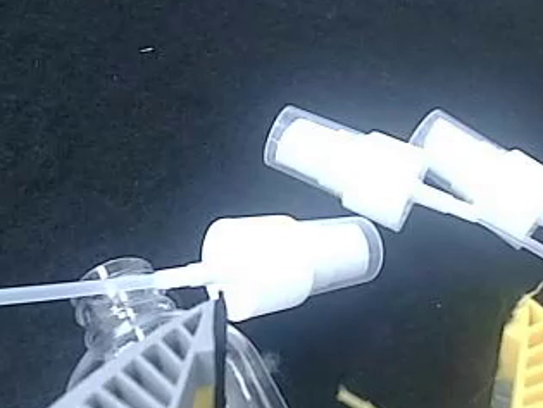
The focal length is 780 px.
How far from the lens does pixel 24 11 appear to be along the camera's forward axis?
0.25 m

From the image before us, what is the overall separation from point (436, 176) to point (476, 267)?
29 millimetres

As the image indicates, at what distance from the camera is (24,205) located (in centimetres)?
20.6

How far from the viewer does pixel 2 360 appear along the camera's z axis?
18.8cm

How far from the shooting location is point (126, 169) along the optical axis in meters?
0.22

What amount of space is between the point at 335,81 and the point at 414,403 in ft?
0.35

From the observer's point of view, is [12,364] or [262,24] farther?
[262,24]

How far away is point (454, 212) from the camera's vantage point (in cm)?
19.8

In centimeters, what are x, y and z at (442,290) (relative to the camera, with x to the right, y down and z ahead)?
(4.6, 2.3, 20.7)

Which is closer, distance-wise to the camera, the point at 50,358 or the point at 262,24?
the point at 50,358

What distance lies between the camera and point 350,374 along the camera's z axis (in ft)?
0.63

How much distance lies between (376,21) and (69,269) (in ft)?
0.45

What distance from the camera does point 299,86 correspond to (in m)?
0.24

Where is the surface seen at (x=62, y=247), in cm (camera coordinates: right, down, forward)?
(-5.3, 1.1, 20.1)

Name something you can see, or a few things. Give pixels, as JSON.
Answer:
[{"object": "open-necked bottle", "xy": [119, 296]}]

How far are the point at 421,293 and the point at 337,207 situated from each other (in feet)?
0.11

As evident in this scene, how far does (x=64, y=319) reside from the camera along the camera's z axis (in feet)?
0.63
